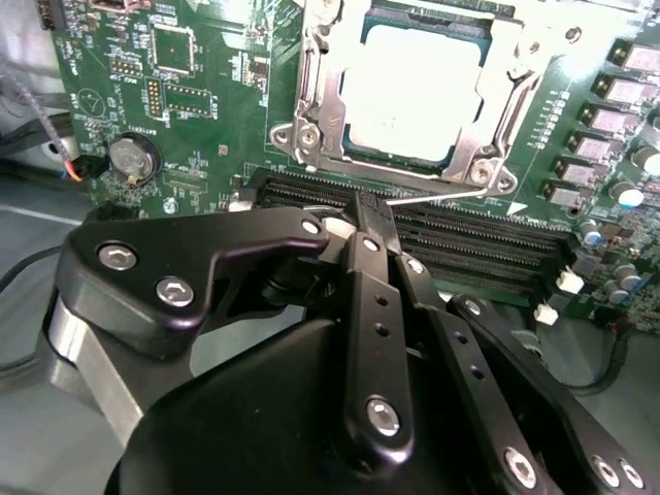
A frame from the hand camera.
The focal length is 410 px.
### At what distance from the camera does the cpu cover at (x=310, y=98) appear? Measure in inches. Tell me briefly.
Estimated at 6.0in.

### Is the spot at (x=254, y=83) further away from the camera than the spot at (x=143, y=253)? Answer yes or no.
yes

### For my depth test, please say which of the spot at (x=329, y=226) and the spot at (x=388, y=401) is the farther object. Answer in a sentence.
The more distant is the spot at (x=329, y=226).

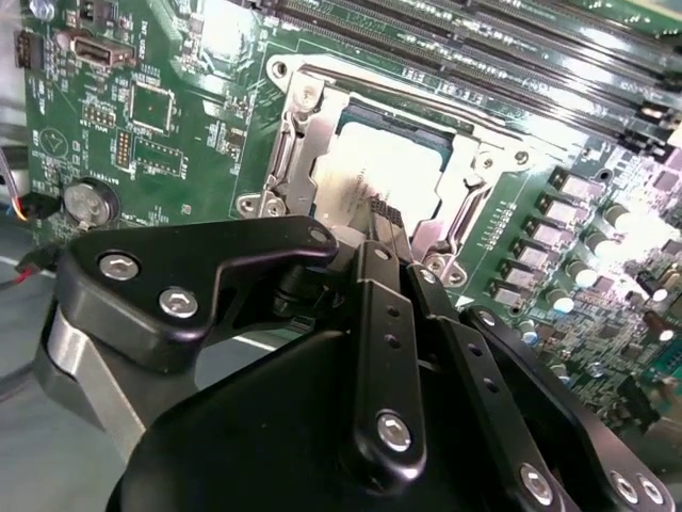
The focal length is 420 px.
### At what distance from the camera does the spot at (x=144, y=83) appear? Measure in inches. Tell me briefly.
Estimated at 6.3in.

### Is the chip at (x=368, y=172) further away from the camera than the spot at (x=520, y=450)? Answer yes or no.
yes

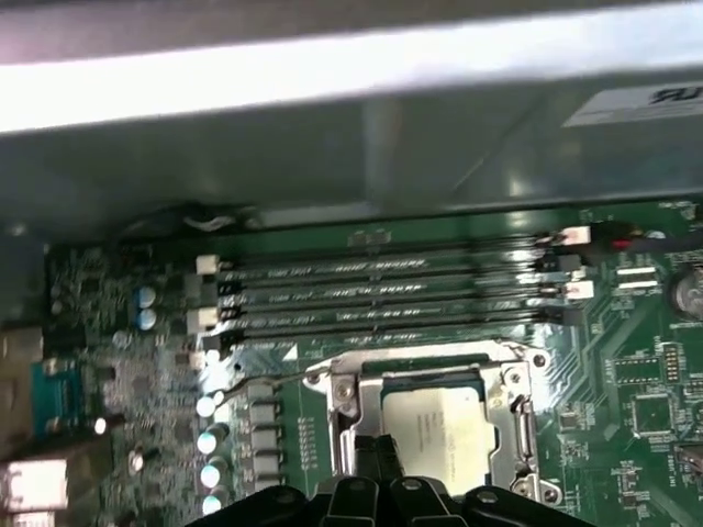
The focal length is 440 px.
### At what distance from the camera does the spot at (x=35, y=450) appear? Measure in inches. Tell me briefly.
Estimated at 6.5in.

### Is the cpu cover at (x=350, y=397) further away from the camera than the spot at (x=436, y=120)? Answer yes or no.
yes

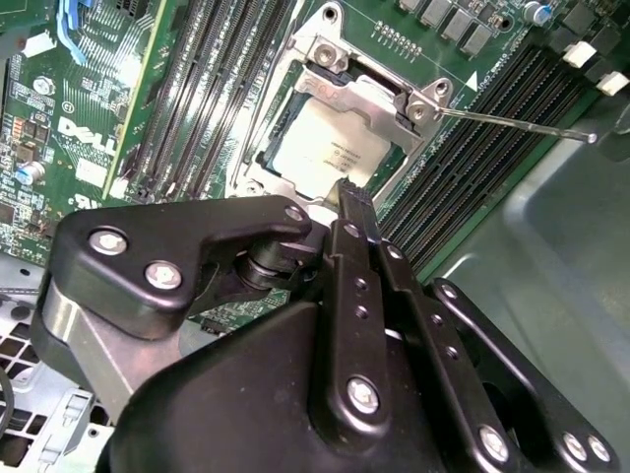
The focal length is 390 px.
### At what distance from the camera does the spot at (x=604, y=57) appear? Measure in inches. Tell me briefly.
Estimated at 5.7in.

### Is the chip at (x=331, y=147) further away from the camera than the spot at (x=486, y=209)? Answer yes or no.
no

